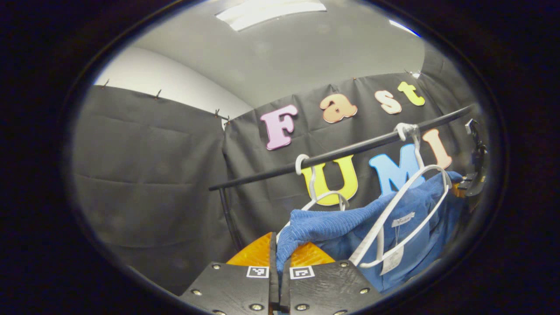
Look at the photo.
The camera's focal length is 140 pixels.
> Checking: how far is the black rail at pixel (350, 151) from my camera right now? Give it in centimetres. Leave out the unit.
21.0
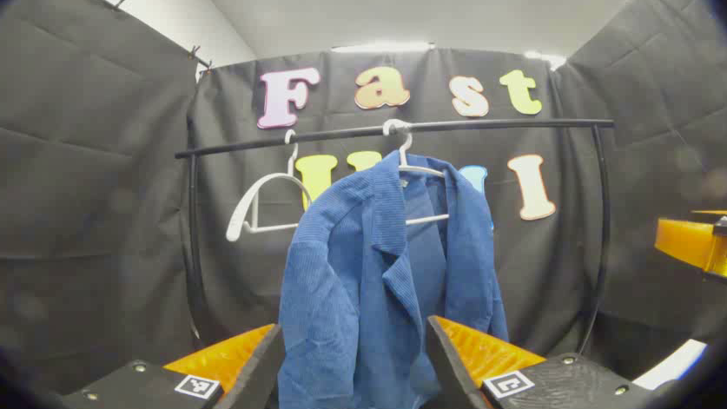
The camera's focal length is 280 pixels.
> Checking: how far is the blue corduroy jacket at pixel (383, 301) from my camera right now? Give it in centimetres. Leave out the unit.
38.4
